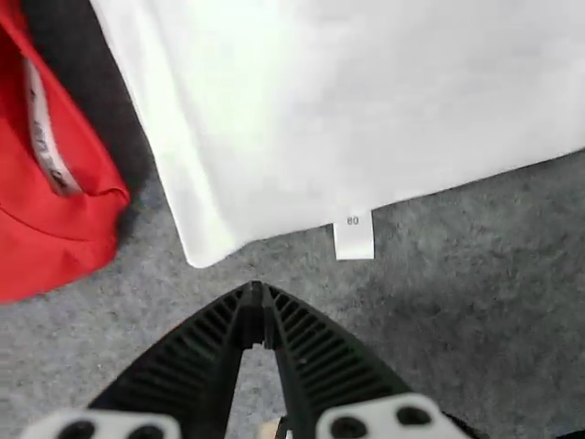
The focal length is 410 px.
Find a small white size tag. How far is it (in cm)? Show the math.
Position in the image: (354, 232)
Edge pixels: (352, 215), (355, 259)
Apparent size = sqrt((355 - 352)^2 + (259 - 215)^2) = 44 px
Real size: about 2.0 cm
Distance from the camera = focal length * real size / apparent size = 410 * 2.0 / 44 = 18.6 cm
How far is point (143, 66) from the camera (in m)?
0.161
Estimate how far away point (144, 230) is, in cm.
18.0
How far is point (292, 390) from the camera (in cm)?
8.8
